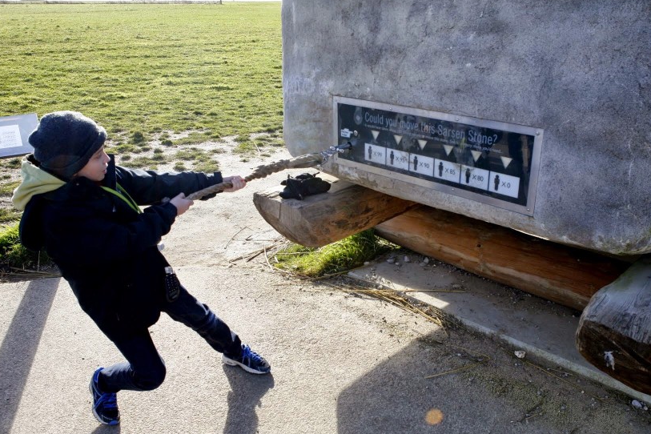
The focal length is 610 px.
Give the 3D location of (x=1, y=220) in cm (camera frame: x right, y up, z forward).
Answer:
(-284, -3, 544)

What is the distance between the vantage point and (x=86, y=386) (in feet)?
10.5

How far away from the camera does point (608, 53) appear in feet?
7.08

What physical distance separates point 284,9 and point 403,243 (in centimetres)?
176

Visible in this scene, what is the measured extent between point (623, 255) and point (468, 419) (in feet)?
3.83

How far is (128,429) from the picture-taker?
114 inches

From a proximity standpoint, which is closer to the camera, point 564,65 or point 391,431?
point 564,65

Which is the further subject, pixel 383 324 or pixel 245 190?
pixel 245 190

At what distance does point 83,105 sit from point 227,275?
7.27 m

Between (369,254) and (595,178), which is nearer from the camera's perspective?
(595,178)

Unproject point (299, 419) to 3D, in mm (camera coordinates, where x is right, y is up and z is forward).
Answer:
(-120, -957, 2886)

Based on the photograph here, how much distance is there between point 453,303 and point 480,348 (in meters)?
0.44

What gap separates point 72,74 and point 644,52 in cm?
1309

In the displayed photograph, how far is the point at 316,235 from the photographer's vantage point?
3.15 metres

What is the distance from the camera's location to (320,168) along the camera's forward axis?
3.50 m

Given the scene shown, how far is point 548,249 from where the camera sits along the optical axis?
3523mm

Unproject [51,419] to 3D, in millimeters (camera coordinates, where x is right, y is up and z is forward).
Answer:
(-1313, -974, 2969)

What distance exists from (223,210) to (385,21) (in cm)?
307

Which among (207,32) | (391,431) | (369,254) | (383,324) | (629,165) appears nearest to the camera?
(629,165)

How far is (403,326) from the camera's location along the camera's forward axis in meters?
3.55

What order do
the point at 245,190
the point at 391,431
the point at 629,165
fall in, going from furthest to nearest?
the point at 245,190, the point at 391,431, the point at 629,165

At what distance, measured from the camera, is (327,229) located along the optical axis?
321cm

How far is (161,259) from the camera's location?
9.36 feet
